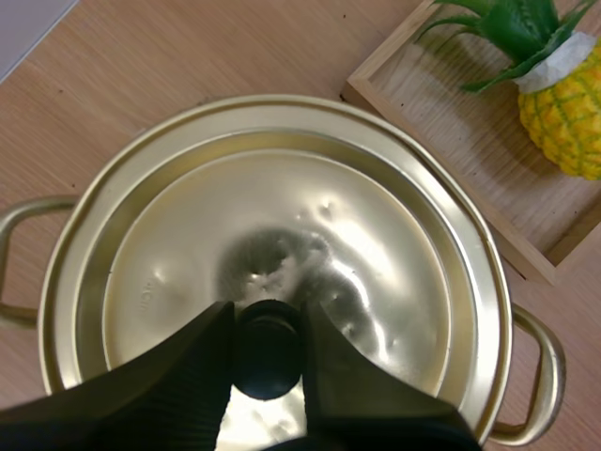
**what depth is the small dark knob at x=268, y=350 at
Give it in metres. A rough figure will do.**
The range from the camera to the small dark knob at x=268, y=350 is 0.11 m.

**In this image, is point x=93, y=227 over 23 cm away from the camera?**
No.

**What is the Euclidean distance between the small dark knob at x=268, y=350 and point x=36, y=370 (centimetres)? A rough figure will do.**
The distance of the small dark knob at x=268, y=350 from point x=36, y=370 is about 19 cm.

